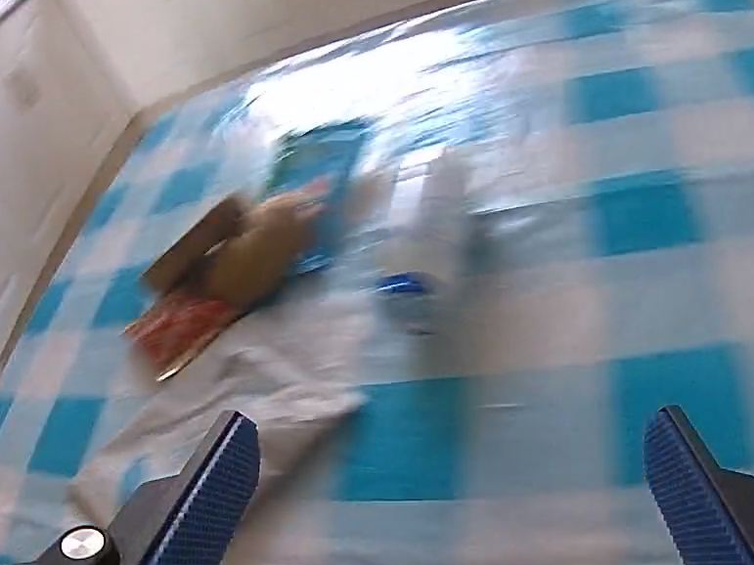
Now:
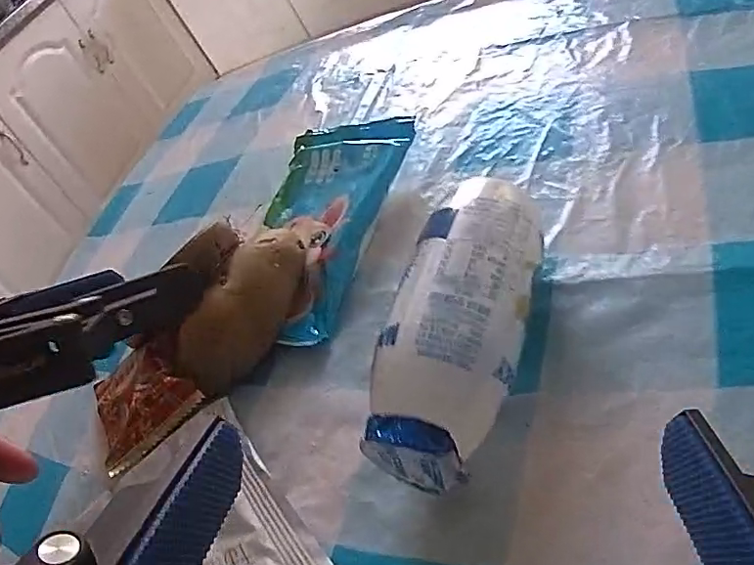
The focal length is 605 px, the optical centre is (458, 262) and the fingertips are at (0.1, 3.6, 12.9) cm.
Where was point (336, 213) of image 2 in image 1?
[319, 186]
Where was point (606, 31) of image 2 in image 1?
[510, 53]
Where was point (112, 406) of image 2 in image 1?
[150, 336]
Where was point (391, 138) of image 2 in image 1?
[353, 135]
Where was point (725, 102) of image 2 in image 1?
[602, 95]
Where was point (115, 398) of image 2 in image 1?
[152, 331]
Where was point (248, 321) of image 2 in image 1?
[263, 260]
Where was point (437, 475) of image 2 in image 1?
[426, 325]
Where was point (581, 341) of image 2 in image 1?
[507, 244]
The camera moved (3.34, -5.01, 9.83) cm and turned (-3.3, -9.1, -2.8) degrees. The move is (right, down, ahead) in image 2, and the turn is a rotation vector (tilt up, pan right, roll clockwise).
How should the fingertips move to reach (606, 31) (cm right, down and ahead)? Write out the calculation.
In image 1: (510, 53)
Lens distortion: too large to triangulate
Depth by eye ≈ 31.9 cm
Right of the camera ≈ 8.4 cm
Down from the camera ≈ -13.1 cm
From the fingertips = (right, down, depth) - fingertips = (8.4, -13.1, 31.9) - (0.1, 3.6, 12.9) = (8.3, -16.7, 19.0) cm
Is that point where the fingertips would close? no
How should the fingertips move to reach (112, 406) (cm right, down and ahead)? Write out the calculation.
In image 1: (150, 336)
Lens distortion: too large to triangulate
Depth by eye ≈ 23.2 cm
Right of the camera ≈ -15.4 cm
Down from the camera ≈ 6.4 cm
From the fingertips = (right, down, depth) - fingertips = (-15.4, 6.4, 23.2) - (0.1, 3.6, 12.9) = (-15.5, 2.8, 10.3) cm
Is that point where the fingertips would close? no
